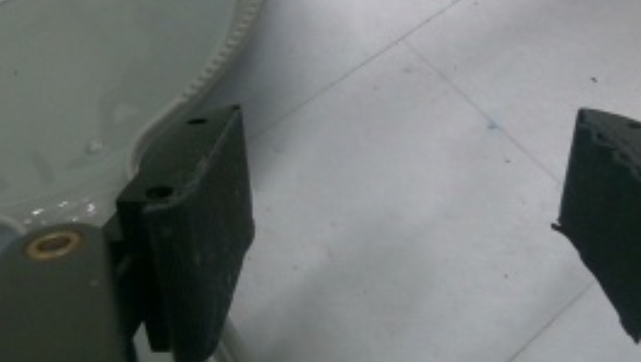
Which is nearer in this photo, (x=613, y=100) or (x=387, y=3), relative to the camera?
(x=613, y=100)

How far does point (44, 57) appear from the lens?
7.30 inches

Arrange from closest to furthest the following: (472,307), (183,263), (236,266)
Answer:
(183,263) → (236,266) → (472,307)

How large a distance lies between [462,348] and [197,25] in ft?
0.435

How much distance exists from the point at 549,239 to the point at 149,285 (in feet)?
0.332

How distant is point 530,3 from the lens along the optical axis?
0.558ft

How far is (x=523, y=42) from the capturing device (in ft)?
0.537

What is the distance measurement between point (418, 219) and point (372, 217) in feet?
0.041

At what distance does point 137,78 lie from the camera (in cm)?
17.6

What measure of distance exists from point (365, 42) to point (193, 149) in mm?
97

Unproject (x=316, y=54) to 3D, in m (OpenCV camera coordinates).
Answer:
(-0.001, -0.041, 0.172)

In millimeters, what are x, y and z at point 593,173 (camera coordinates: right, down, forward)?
(50, -1, 92)

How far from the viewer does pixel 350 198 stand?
0.485ft

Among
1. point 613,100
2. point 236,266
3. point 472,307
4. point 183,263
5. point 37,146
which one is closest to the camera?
point 183,263

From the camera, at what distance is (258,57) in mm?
174

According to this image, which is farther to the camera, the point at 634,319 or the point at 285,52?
the point at 285,52

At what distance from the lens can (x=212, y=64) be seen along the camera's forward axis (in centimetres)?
13.4

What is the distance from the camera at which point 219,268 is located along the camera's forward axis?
92mm

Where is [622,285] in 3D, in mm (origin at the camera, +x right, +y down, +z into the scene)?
(52, 18, 86)

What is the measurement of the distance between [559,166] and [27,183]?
15.5cm

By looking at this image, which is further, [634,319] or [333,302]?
[333,302]

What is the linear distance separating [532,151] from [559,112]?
0.016 metres

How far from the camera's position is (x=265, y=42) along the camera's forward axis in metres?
0.177
